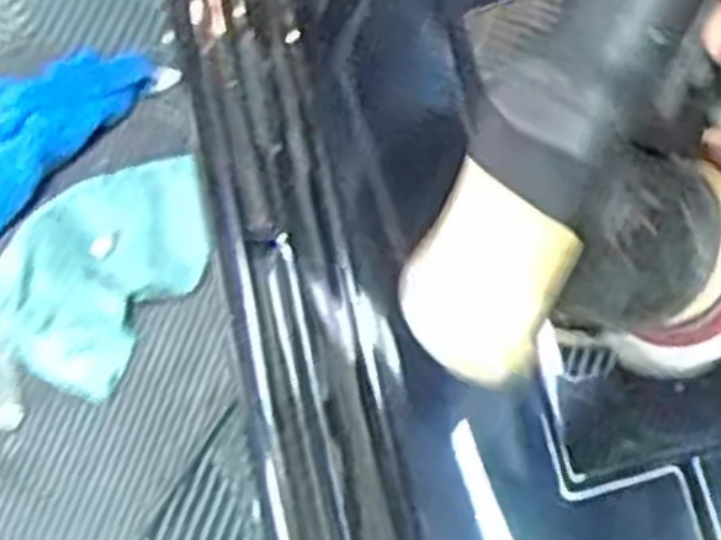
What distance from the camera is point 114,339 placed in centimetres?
111.1

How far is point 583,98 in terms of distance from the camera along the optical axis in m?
0.40

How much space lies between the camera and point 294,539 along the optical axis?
1.951 ft

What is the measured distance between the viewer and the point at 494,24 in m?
0.70

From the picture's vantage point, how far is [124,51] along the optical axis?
3.913ft

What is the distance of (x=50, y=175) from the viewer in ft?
3.79

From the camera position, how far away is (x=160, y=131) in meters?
1.17

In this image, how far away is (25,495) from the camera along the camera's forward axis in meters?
1.08

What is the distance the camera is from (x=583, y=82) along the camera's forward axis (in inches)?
15.64

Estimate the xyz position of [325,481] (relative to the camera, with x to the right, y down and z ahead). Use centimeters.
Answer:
(-1.7, 11.2, 61.0)

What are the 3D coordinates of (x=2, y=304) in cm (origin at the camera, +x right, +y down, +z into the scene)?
(-33.7, 3.4, 112.0)

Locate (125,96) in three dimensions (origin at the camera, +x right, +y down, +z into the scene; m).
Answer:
(-0.235, -0.176, 1.187)
